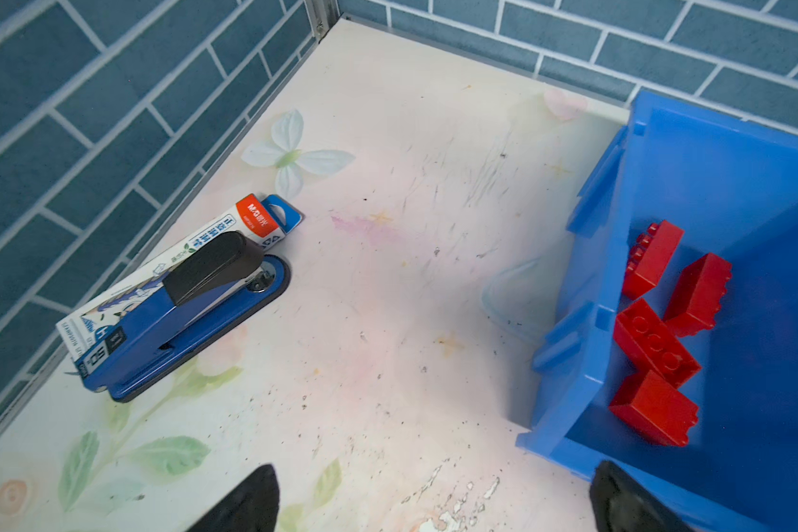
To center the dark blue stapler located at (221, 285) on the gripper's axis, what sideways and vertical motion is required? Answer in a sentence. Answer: You'd move 6.5 inches left and 0.9 inches down.
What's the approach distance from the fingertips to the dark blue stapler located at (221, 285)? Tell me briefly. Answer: Still 6.2 inches.
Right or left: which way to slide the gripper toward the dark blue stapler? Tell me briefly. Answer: Left, no doubt.
